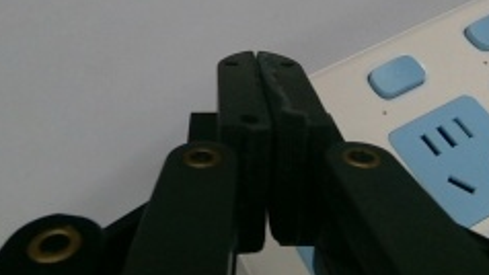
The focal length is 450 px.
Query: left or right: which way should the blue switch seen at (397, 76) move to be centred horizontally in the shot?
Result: Left
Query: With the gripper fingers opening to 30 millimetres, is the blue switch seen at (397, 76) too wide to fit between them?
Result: No
